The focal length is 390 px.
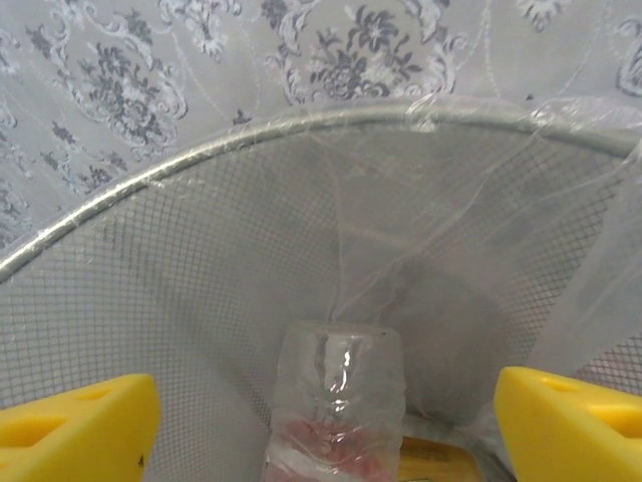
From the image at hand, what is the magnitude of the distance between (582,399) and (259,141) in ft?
0.433

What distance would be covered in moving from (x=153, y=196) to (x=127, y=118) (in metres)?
0.065

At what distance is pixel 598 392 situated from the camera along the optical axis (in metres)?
0.076

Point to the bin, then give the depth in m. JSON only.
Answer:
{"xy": [201, 153], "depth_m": 0.155}

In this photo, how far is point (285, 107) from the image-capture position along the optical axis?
0.541 feet

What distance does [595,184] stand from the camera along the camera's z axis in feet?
0.436

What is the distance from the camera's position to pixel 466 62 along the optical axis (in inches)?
5.18

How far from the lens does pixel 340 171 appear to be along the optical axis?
164mm

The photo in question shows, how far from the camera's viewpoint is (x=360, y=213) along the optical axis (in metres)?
0.179

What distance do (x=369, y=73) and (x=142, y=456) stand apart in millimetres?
137

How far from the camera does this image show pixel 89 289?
0.503 ft

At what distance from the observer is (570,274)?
0.514 ft

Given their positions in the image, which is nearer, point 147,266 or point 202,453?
point 147,266

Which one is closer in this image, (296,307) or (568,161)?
(568,161)

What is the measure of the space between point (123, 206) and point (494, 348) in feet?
0.632

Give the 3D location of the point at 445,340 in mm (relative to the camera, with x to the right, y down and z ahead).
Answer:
(70, 57, 223)

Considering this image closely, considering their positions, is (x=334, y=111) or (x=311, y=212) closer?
(x=334, y=111)

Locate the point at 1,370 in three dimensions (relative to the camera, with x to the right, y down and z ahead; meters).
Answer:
(-0.110, 0.044, 0.133)
